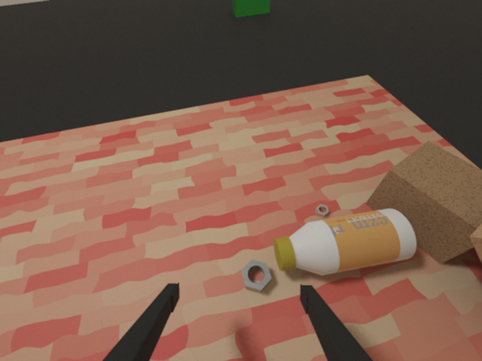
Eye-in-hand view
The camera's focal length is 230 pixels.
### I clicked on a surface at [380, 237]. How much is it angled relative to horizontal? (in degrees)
21

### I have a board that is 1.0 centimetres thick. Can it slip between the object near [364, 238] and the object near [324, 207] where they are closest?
yes

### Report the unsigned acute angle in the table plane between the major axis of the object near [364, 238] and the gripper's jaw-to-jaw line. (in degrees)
10

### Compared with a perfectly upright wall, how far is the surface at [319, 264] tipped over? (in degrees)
28

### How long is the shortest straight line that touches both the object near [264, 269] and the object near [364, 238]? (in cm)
1.0

